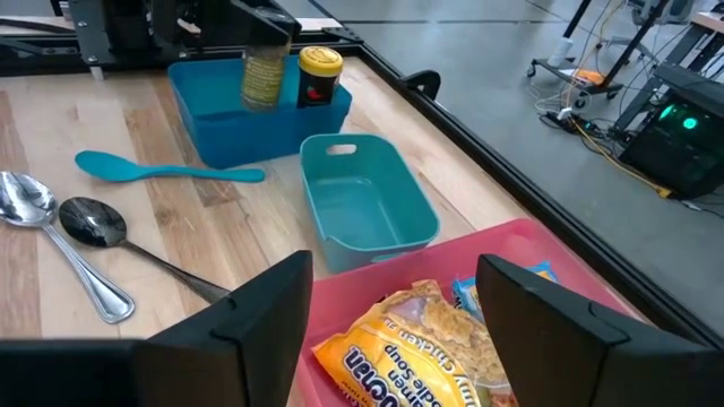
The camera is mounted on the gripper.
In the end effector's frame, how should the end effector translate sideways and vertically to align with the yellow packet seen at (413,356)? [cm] Move 2.5 cm right and 13.2 cm down.
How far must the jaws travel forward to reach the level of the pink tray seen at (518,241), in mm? Approximately 225 mm.
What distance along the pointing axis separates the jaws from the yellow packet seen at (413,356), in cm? 10.6 cm ahead.
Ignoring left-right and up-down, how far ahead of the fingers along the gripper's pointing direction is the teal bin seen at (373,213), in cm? It's 28.0 cm.
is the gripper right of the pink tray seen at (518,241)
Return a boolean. false
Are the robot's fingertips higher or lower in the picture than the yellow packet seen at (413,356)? In the picture, the robot's fingertips appear higher than the yellow packet seen at (413,356).
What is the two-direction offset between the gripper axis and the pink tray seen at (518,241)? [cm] Move the gripper 14.0 cm right and 10.1 cm down.
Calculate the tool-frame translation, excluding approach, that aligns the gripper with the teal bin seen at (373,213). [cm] To line the gripper up with the teal bin seen at (373,213) in its own frame, it should move 0.2 cm right and 9.4 cm down.
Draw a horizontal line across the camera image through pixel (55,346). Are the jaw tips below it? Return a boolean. False.
